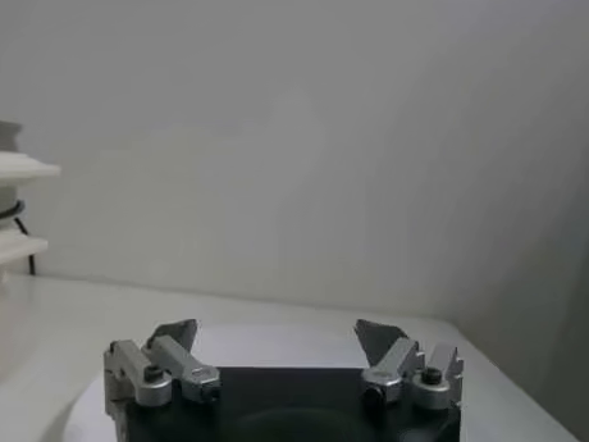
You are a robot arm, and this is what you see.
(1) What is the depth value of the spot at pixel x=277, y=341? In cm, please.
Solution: ~44.1 centimetres
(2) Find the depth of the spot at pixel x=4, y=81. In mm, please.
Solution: ~547 millimetres
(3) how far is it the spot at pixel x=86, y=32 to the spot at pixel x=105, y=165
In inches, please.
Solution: ~7.0 inches
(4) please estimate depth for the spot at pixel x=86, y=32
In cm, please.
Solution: ~54.3 centimetres
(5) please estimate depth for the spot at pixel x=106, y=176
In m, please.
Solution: ~0.579 metres
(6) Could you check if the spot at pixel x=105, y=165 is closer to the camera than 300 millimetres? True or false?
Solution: false
